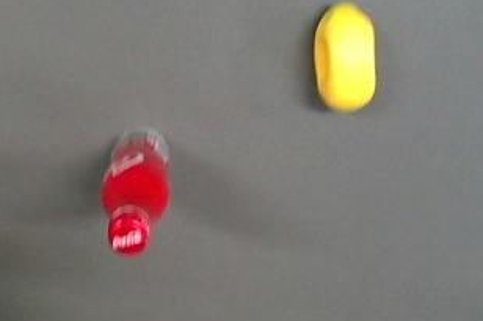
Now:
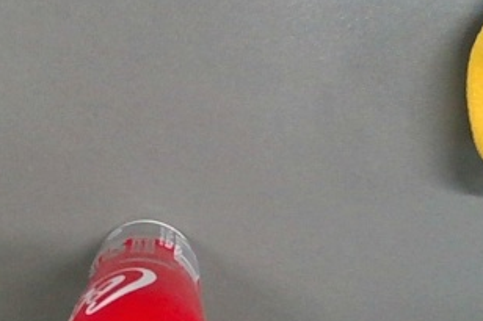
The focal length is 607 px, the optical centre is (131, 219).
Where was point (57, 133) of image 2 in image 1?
[90, 80]
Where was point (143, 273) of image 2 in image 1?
[138, 155]
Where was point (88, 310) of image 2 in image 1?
[113, 174]
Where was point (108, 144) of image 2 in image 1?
[119, 86]
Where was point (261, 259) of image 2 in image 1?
[203, 149]
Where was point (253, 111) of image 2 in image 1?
[198, 67]
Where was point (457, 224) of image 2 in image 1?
[311, 129]
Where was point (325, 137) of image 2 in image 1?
[238, 81]
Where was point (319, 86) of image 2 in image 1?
[234, 53]
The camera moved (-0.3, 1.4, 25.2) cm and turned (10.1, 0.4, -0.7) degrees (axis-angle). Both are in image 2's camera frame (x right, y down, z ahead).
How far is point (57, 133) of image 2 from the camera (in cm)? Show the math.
Match in image 1: (90, 80)
Lens distortion: small
With the camera's turn undone = (90, 80) rotated by (-10.1, -0.4, 0.7) degrees = (88, 189)
Disparity in y = 189 - 133 = 56 px
Pixels from centre = 189 - 219 = -30 px
Depth = (focal length × move down - pixels from centre × move ahead) / disparity = (607 × 1.4 - (-30) × 25.2) / 56 = (849.8 - (-756)) / 56 = 1605.8 / 56 = 28.7 cm
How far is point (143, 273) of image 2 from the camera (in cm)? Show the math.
Match in image 1: (138, 155)
Lens distortion: small
With the camera's turn undone = (138, 155) rotated by (-10.1, -0.4, 0.7) degrees = (134, 262)
Disparity in y = 262 - 273 = -11 px
Pixels from centre = 262 - 219 = 43 px
Depth = (focal length × move down - pixels from centre × move ahead) / disparity = (607 × 1.4 - 43 × 25.2) / (-11) = (849.8 - 1083.6) / (-11) = -233.8 / (-11) = 21.3 cm
